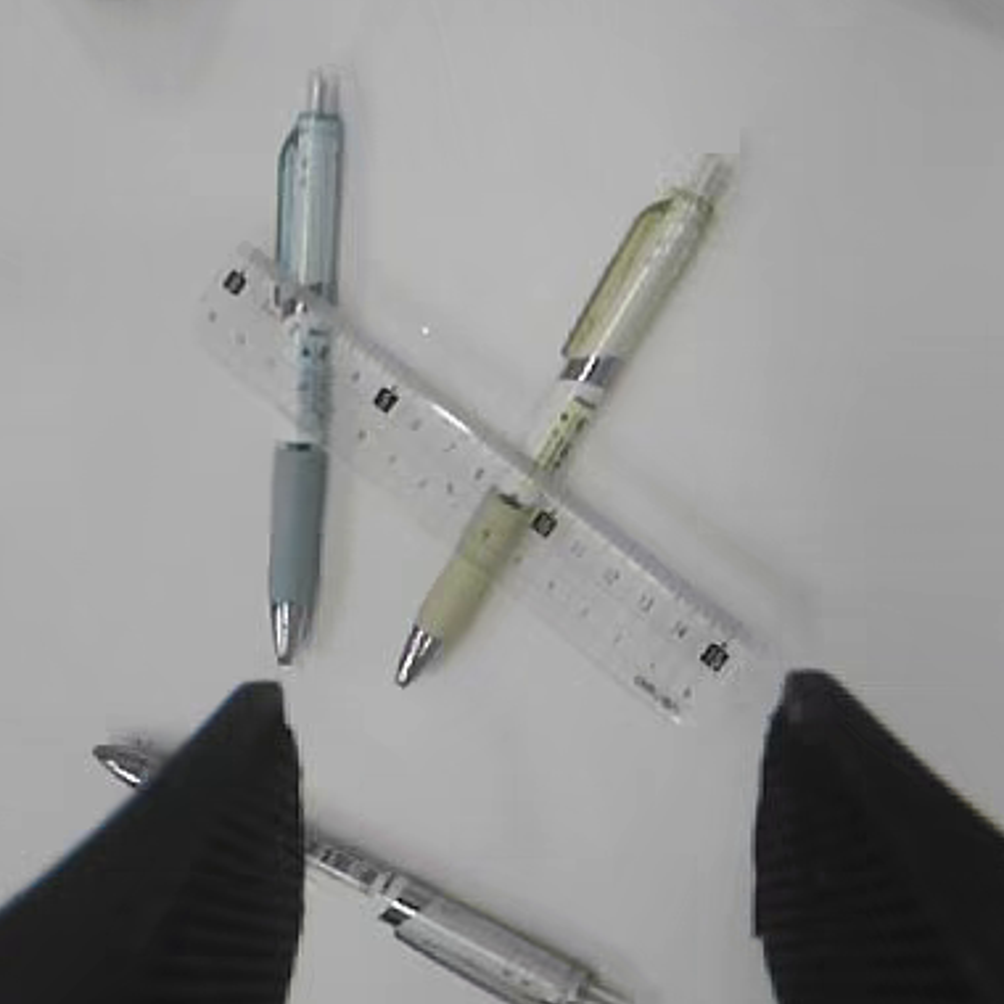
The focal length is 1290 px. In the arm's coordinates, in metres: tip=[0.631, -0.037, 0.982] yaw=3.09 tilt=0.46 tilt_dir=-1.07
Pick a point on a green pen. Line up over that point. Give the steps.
Green pen: pixel (542, 424)
Where the gripper would land: (708, 513)
Gap right in the image ≈ -0.040 m
Gap up in the image ≈ 0.022 m
Image right, in the arm's axes = (cos(yaw), sin(yaw)) = (cos(3.09), sin(3.09)) = (-0.999, 0.052)
Image up, in the arm's axes = (-sin(yaw), cos(yaw)) = (-0.052, -0.999)
Move = gap right × image right + gap up × image up = -0.040 × (-0.999, 0.052) + 0.022 × (-0.052, -0.999) = (0.039, -0.024) m
Goal = tip + move = (0.631, -0.037) + (0.039, -0.024) = (0.670, -0.061) m
Length of the move = √(0.039² + (-0.024)²) = 0.046 m
Lined up before the move (within 0.02 m)? 0.046 ≥ 0.02, so no
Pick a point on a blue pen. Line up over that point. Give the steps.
Blue pen: pixel (297, 527)
Where the gripper would land: (708, 513)
Gap right in the image ≈ -0.104 m
Gap up in the image ≈ -0.004 m
Image right, in the arm's axes = (cos(yaw), sin(yaw)) = (cos(3.09), sin(3.09)) = (-0.999, 0.052)
Image up, in the arm's axes = (-sin(yaw), cos(yaw)) = (-0.052, -0.999)
Move = gap right × image right + gap up × image up = -0.104 × (-0.999, 0.052) + (-0.004) × (-0.052, -0.999) = (0.104, -0.001) m
Goal = tip + move = (0.631, -0.037) + (0.104, -0.001) = (0.735, -0.038) m
Length of the move = √(0.104² + (-0.001)²) = 0.104 m
Lined up before the move (within 0.02 m)? 0.104 ≥ 0.02, so no
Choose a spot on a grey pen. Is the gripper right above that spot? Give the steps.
Grey pen: pixel (453, 928)
Where the gripper would land: (708, 513)
Gap right in the image ≈ -0.062 m
Gap up in the image ≈ -0.101 m
Image right, in the arm's axes = (cos(yaw), sin(yaw)) = (cos(3.09), sin(3.09)) = (-0.999, 0.052)
Image up, in the arm's axes = (-sin(yaw), cos(yaw)) = (-0.052, -0.999)
Move = gap right × image right + gap up × image up = -0.062 × (-0.999, 0.052) + (-0.101) × (-0.052, -0.999) = (0.067, 0.098) m
Goal = tip + move = (0.631, -0.037) + (0.067, 0.098) = (0.698, 0.061) m
Length of the move = √(0.067² + 0.098²) = 0.119 m
Lined up (within 0.02 m)? 0.119 ≥ 0.02, so no
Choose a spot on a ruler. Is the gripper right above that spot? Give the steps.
Ruler: pixel (479, 490)
Where the gripper would land: (708, 513)
Gap right in the image ≈ -0.056 m
Gap up in the image ≈ 0.005 m
Image right, in the arm's axes = (cos(yaw), sin(yaw)) = (cos(3.09), sin(3.09)) = (-0.999, 0.052)
Image up, in the arm's axes = (-sin(yaw), cos(yaw)) = (-0.052, -0.999)
Move = gap right × image right + gap up × image up = -0.056 × (-0.999, 0.052) + 0.005 × (-0.052, -0.999) = (0.056, -0.008) m
Goal = tip + move = (0.631, -0.037) + (0.056, -0.008) = (0.687, -0.045) m
Length of the move = √(0.056² + (-0.008)²) = 0.057 m
Lined up (within 0.02 m)? 0.057 ≥ 0.02, so no
